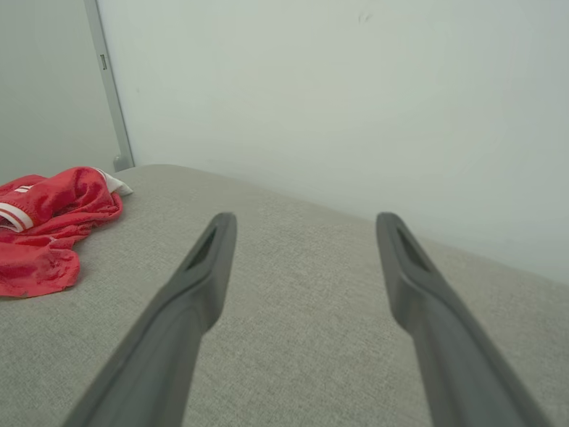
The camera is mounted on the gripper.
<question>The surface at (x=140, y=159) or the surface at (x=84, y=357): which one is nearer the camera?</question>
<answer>surface at (x=84, y=357)</answer>
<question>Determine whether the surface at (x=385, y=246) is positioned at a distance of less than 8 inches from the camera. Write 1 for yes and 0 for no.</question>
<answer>1</answer>
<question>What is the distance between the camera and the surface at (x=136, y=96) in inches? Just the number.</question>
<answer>37.2</answer>
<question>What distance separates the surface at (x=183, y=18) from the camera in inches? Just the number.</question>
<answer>29.2</answer>
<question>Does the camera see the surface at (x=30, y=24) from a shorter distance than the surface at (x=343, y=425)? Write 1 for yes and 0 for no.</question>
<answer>0</answer>
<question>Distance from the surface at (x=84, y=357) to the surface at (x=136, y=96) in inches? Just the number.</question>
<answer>32.0</answer>
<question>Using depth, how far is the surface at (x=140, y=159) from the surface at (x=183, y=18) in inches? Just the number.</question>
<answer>17.9</answer>
